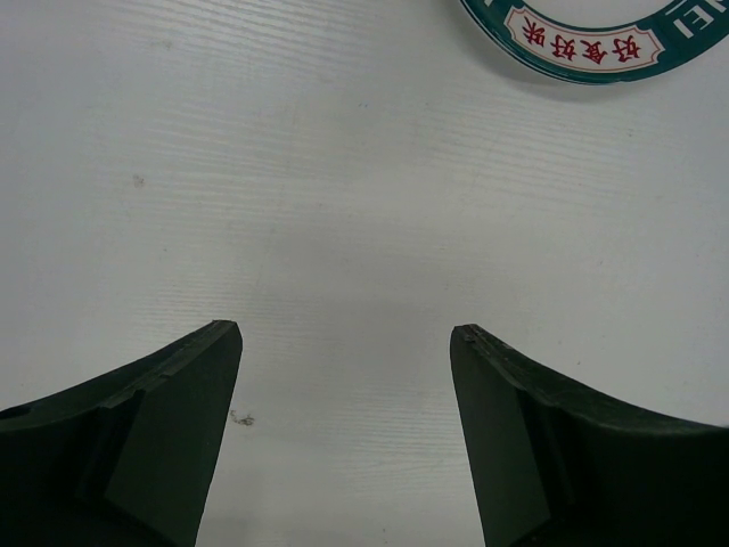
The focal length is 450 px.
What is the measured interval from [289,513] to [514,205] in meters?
0.263

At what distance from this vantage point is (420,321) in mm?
284

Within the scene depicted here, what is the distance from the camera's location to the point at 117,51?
0.706 ft

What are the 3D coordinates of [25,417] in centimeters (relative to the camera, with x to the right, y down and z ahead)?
(-5.2, 2.1, 6.8)

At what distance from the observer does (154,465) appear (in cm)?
8.8

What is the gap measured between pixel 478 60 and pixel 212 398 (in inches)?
8.56

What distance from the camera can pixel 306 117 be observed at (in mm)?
236

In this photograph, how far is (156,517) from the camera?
0.293 ft

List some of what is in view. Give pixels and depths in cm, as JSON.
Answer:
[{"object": "teal-rimmed plate", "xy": [581, 48], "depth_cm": 22.5}]

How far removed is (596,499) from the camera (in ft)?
0.197

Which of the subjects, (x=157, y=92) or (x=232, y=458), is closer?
(x=157, y=92)

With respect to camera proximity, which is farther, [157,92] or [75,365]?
[75,365]

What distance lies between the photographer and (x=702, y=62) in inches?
10.02

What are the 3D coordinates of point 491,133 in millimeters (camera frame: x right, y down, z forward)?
(75, -84, 252)

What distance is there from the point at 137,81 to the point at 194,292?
0.114 meters

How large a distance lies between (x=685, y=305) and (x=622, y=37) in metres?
0.187

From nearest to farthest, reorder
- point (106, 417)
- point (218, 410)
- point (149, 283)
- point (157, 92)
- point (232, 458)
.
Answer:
point (106, 417) < point (218, 410) < point (157, 92) < point (149, 283) < point (232, 458)

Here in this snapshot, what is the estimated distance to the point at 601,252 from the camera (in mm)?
285
